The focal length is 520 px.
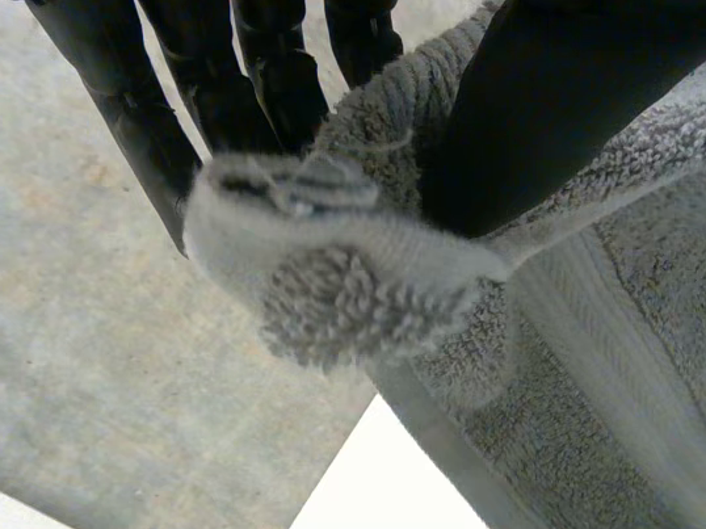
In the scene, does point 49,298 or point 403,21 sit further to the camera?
point 403,21

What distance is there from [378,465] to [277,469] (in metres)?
0.142

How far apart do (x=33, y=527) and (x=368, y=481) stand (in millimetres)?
337

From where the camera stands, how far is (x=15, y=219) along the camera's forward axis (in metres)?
0.513

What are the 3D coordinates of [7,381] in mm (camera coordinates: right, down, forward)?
(-355, 120, 519)

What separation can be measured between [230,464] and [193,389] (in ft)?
0.324

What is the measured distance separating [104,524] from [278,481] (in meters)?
0.193

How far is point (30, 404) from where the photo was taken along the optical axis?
20.72 inches

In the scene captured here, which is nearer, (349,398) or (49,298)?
(49,298)

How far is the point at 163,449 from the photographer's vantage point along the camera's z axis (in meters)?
0.569

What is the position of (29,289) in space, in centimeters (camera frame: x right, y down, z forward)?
(-33.4, 2.6, 52.1)

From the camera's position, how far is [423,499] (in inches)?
17.45

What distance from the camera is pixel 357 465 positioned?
570mm

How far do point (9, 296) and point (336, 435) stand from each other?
392 mm

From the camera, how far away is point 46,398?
53.0 cm

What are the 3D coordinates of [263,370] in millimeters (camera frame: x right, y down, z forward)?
(-105, 124, 599)

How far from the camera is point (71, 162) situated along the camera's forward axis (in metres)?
0.527

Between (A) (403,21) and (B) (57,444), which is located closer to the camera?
(B) (57,444)

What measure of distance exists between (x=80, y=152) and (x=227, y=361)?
0.904 ft

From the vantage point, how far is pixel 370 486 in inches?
20.54

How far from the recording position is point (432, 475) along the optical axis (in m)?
0.452
